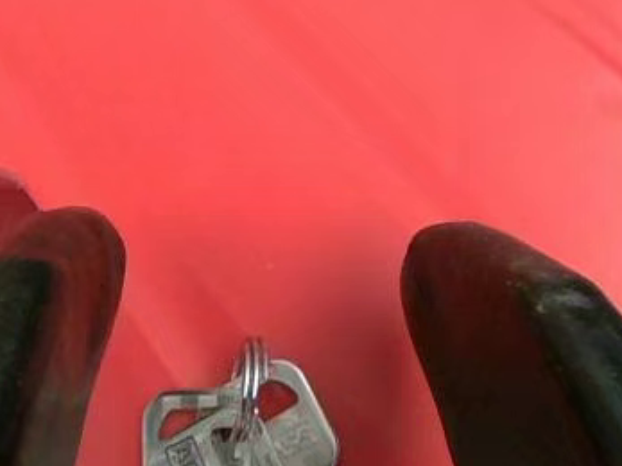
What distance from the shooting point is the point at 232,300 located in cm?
11.9

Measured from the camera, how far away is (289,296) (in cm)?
12.0

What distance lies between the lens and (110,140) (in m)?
0.13

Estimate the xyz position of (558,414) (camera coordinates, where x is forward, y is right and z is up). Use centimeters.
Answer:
(6.6, 2.1, -1.6)

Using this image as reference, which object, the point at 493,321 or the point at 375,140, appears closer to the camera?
the point at 493,321

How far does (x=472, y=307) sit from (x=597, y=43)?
80 mm

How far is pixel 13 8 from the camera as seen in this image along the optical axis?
14.2cm

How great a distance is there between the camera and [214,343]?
0.12 metres

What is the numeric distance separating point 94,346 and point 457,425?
47mm

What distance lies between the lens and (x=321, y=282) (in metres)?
0.12

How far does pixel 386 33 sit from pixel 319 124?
0.081ft

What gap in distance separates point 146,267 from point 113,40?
0.165 ft

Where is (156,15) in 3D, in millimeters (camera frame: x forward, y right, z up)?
(142, -31, 45)

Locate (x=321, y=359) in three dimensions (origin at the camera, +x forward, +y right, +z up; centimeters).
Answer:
(11.6, 0.1, -2.0)

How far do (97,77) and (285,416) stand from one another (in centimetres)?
7.4

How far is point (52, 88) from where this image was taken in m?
0.14

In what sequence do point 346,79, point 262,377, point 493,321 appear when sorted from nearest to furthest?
point 493,321 < point 262,377 < point 346,79

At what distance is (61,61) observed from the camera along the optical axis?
0.449 feet

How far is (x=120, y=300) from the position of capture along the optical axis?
118mm

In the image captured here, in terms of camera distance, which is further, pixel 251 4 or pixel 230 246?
pixel 251 4

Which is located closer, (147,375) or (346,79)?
(147,375)

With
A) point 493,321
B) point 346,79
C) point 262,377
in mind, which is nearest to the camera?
point 493,321

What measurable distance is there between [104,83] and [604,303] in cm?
9.9
